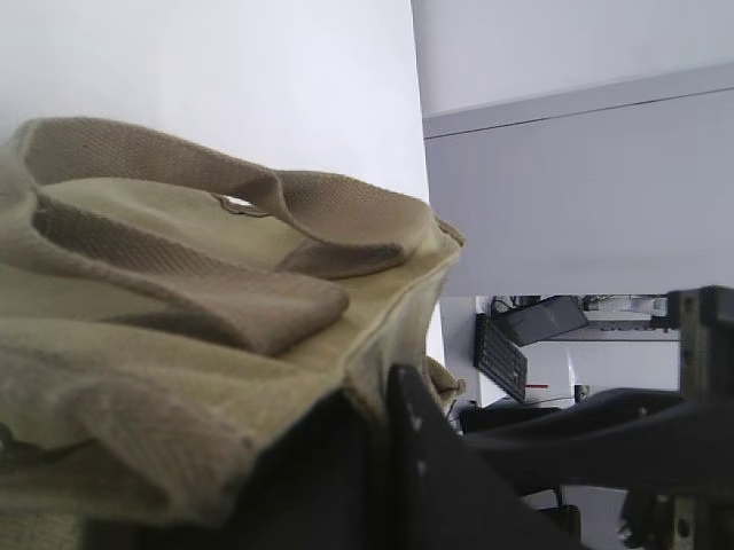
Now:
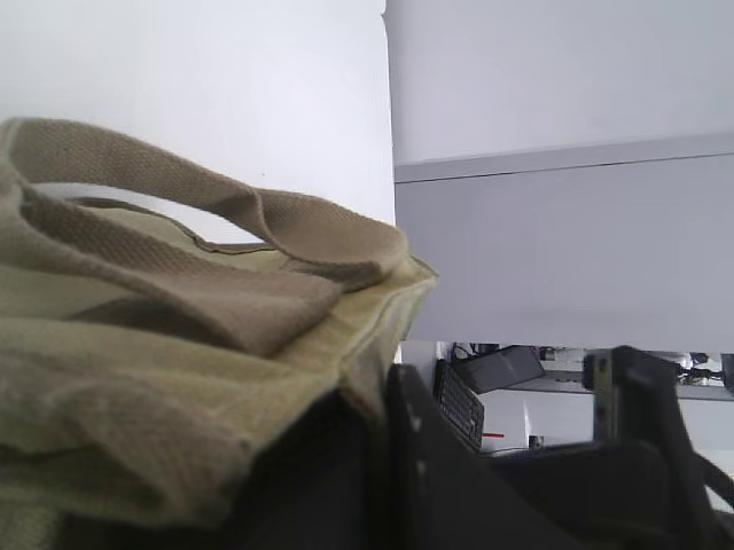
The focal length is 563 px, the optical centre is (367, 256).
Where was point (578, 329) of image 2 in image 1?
[622, 276]
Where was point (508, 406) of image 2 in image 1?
[551, 357]
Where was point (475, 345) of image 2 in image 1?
[515, 298]
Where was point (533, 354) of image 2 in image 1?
[576, 305]
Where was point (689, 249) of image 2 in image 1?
out of view
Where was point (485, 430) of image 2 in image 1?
[529, 381]
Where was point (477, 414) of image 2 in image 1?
[520, 366]
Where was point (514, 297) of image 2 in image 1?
[554, 247]
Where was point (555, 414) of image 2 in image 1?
[600, 363]
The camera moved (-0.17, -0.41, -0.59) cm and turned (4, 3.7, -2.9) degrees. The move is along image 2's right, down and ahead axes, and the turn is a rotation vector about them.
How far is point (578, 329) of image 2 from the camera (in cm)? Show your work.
In image 1: (622, 276)
Lens distortion: small
With the camera's turn undone = (622, 276) rotated by (-4, -3.7, 2.9) degrees = (578, 326)
Shift in y = 326 - 329 = -3 px, too small to triangulate
Depth: about 102.3 cm
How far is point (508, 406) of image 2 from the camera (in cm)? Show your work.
In image 1: (551, 357)
Lens distortion: small
With the camera's turn undone = (551, 357) rotated by (-4, -3.7, 2.9) degrees = (508, 404)
Shift in y = 404 - 406 = -2 px, too small to triangulate
Depth: about 152.1 cm
